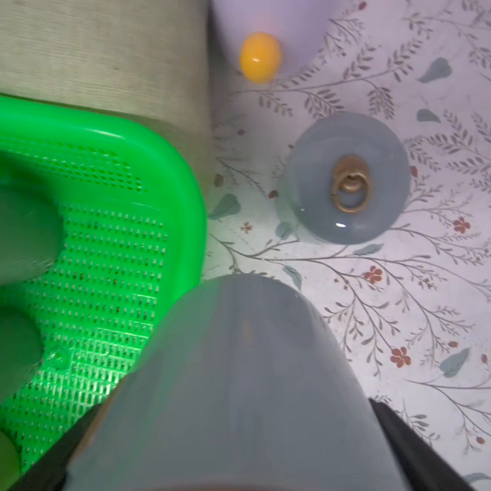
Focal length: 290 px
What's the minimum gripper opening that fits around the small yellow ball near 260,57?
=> About 3.0 cm
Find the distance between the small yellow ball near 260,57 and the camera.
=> About 20.9 cm
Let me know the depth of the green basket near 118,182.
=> About 24.8 cm
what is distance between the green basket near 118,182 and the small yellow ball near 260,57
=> About 14.5 cm
